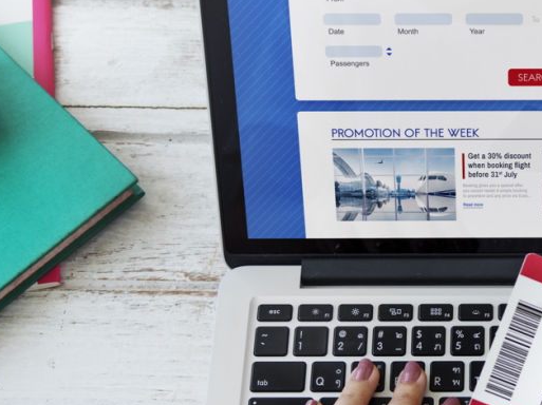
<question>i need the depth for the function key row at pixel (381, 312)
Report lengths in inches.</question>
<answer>26.3 in</answer>
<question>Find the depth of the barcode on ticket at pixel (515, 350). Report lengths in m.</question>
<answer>0.646 m</answer>
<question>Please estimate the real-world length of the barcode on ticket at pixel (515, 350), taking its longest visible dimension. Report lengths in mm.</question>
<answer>48 mm</answer>
